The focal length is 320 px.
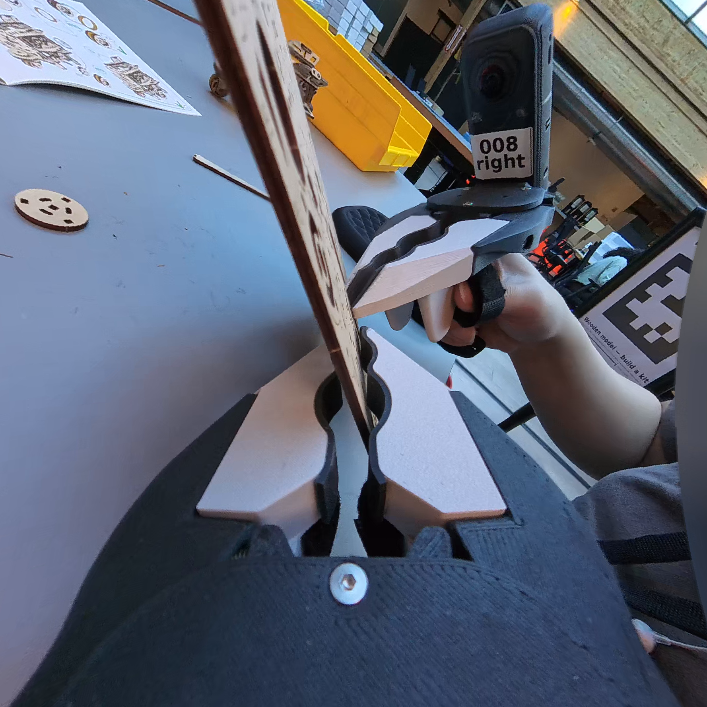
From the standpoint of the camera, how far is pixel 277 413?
0.088 m

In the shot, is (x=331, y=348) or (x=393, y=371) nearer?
(x=331, y=348)

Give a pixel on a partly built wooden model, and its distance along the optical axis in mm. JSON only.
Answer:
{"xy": [307, 74], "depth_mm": 365}

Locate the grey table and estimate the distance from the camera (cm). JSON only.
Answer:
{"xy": [142, 309], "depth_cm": 15.8}

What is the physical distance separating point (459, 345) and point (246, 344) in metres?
0.149

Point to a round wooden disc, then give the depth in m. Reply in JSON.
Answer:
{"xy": [51, 209], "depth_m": 0.160}

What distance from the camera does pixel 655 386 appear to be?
0.541 meters

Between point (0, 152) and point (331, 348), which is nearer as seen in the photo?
point (331, 348)

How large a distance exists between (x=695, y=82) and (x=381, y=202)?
7.457 m

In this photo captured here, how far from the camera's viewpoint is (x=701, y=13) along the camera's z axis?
438.1cm

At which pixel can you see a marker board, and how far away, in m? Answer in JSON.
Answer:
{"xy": [654, 305], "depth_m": 0.585}

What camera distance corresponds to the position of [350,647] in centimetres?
4.3

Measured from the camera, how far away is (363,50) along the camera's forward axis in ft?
9.710

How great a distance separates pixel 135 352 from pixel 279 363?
0.069 m

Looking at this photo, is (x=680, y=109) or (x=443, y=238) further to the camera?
(x=680, y=109)

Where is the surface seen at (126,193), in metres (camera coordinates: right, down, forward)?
(-0.137, -0.097, 0.198)

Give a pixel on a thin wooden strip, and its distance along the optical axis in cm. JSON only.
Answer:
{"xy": [228, 175], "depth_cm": 27.5}

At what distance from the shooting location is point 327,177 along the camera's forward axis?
0.421 m

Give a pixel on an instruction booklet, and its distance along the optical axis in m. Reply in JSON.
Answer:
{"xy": [59, 49], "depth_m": 0.238}

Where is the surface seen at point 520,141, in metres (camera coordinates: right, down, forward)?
(0.102, -0.129, 0.197)

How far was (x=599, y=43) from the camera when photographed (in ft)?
16.389

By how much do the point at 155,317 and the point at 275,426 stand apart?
11.3 cm

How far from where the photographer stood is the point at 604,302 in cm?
66.5
